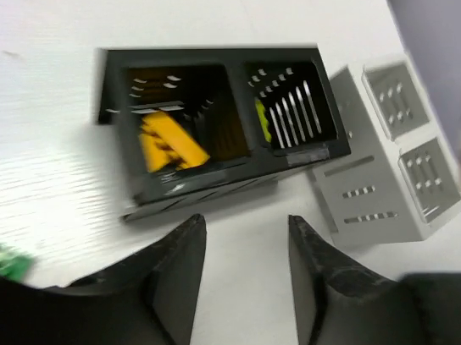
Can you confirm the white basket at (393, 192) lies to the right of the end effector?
yes

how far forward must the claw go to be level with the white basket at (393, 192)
about 4.9 inches

